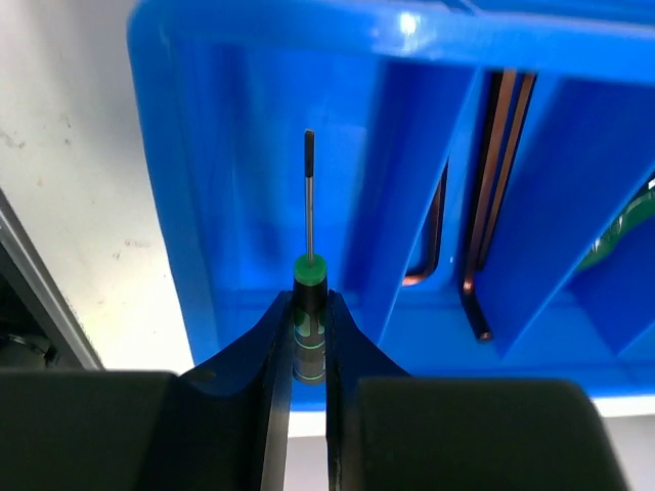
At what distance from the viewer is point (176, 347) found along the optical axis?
318 mm

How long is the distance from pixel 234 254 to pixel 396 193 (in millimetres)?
94

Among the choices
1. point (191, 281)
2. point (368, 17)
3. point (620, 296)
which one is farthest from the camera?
point (620, 296)

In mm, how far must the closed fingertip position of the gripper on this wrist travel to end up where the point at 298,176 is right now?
80

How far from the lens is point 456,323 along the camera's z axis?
262 mm

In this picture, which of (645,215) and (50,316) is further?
(50,316)

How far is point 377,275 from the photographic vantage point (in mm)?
221

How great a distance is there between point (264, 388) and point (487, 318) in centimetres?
21.9

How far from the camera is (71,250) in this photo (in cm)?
23.4

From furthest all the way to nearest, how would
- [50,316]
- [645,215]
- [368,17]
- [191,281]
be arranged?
[50,316] > [645,215] > [191,281] > [368,17]

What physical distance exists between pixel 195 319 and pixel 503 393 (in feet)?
0.465

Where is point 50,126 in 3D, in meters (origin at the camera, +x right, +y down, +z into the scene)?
(-0.126, -0.057, 0.179)

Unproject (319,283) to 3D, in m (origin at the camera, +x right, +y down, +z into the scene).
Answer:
(-0.003, 0.011, 0.135)

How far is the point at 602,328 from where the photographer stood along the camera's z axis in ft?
0.874

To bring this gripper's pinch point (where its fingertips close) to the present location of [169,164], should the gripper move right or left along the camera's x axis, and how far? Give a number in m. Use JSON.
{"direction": "left", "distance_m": 0.036}

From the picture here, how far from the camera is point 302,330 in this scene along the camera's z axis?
0.146 m

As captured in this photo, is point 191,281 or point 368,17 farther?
point 191,281

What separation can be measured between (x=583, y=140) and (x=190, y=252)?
17.2cm

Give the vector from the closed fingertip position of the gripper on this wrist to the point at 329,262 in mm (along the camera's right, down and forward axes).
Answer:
(7, -10, 104)

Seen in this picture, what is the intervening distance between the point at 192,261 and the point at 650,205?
23.0 cm

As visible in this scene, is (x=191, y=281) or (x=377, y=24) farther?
(x=191, y=281)

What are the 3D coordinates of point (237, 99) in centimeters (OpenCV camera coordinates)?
(-3.9, -6.6, 17.4)

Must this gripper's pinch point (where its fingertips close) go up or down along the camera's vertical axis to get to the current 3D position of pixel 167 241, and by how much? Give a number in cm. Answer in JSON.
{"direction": "up", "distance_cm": 2.0}

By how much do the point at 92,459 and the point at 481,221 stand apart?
0.749 ft

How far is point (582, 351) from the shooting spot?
257 mm

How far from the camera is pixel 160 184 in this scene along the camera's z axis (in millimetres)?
110

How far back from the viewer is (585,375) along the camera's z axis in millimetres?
244
